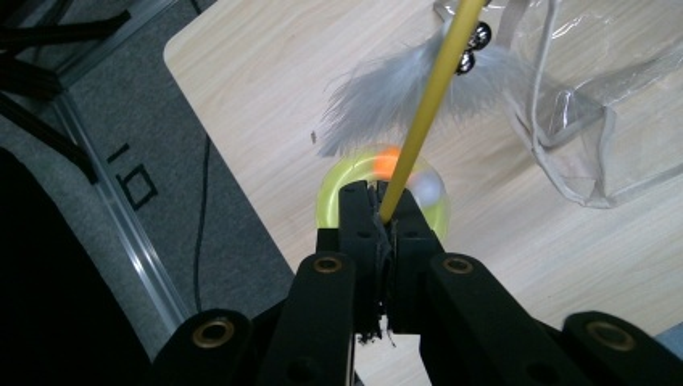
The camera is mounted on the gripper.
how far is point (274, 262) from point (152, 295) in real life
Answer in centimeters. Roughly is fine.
46

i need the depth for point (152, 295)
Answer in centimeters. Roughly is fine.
119

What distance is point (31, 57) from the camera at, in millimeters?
1225

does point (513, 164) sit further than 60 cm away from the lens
No.

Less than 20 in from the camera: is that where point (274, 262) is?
No.

